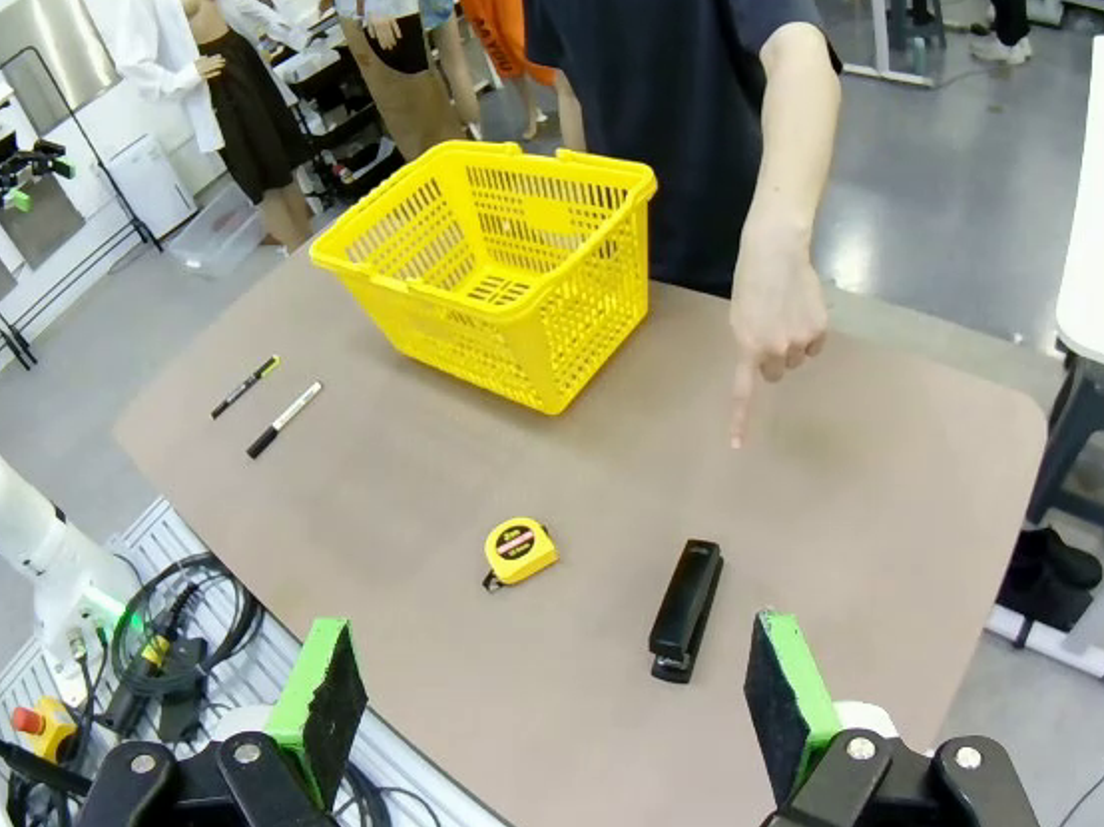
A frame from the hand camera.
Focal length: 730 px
Based on real dimensions, which is larger, the tape measure or the basket @ (497, 260)?
Answer: The basket.
The tape measure is fixed in place; which horizontal direction should the black stapler be shifted to reach it?
Answer: Left.
The black stapler is the target. Which way does the basket @ (497, 260) have to move in the image to reach it, right or left?
Answer: Right.
In comparison to the black stapler, how is the basket @ (497, 260) placed relative to the camera: farther or closer?
Answer: Farther.
Looking at the tape measure, would the basket @ (497, 260) have to come closer to the camera or go farther from it to end up there?
Answer: Closer.
